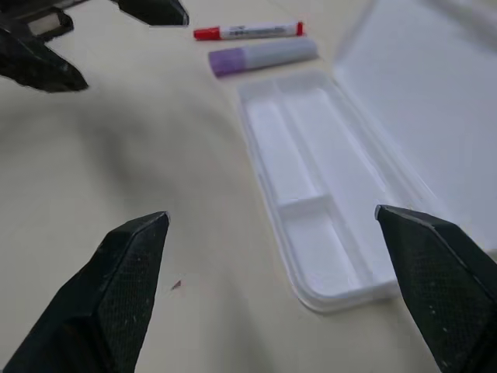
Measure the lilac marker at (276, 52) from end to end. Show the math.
Real size ≈ 11.1 cm
Edge pixels: (210, 65), (315, 45)
Apparent size = √((315 - 210)² + (65 - 45)²) = 107 px
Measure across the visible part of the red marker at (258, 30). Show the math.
Real size ≈ 12.8 cm
Edge pixels: (193, 35), (302, 28)
Apparent size = √((302 - 193)² + (35 - 28)²) = 109 px
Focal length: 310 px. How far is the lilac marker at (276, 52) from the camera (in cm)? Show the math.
Depth = focal length × real size / apparent size = 310 × 11.1 / 107 = 32.2 cm
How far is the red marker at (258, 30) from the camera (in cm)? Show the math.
Depth = focal length × real size / apparent size = 310 × 12.8 / 109 = 36.4 cm
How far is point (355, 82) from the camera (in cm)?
27.0
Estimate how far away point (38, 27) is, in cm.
17.2
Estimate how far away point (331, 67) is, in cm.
31.5
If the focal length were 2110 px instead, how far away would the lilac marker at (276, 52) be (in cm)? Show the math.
Depth = focal length × real size / apparent size = 2110 × 11.1 / 107 = 218.9 cm
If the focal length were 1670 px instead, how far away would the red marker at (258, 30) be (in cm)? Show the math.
Depth = focal length × real size / apparent size = 1670 × 12.8 / 109 = 196.1 cm
